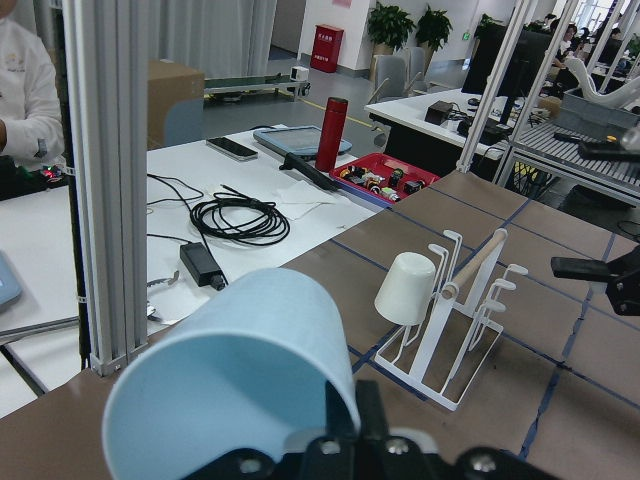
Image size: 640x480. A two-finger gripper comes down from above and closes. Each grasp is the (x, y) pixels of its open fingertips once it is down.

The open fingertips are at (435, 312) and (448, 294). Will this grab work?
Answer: Yes

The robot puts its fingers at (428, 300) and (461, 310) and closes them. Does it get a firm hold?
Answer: Yes

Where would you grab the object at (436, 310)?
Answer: [[433, 296], [456, 309]]

